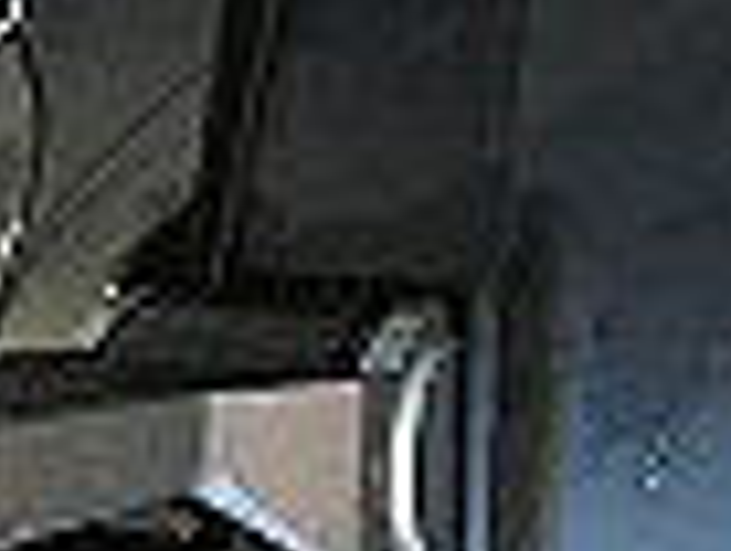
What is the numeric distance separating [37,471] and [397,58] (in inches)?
13.68

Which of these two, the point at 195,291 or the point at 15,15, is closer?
the point at 195,291

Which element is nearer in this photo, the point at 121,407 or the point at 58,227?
the point at 121,407

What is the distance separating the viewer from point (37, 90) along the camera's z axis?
60.7cm

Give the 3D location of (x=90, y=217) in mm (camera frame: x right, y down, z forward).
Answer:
(-161, -35, 572)

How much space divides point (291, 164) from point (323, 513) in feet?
0.84

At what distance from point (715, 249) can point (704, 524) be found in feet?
0.39

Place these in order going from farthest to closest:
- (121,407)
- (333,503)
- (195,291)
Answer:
(195,291)
(333,503)
(121,407)

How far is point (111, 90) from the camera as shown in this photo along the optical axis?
22.77 inches

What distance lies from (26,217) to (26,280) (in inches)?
1.56

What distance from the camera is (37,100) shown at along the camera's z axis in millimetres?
605

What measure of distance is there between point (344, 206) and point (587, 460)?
200 millimetres

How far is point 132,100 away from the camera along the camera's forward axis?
0.57 meters

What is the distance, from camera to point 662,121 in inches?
16.37

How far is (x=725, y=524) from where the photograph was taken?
38.0 cm

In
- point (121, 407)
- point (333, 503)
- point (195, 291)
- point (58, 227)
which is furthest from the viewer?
point (58, 227)

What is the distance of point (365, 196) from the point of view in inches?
20.38

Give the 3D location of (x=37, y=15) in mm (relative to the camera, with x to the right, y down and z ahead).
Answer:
(-208, -167, 616)

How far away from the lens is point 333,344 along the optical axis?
388 mm

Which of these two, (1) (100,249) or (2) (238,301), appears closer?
(2) (238,301)

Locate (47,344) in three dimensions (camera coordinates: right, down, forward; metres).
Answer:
(-0.184, 0.040, 0.573)

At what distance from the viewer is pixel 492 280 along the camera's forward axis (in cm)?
41.2

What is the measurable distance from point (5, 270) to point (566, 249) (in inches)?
13.97
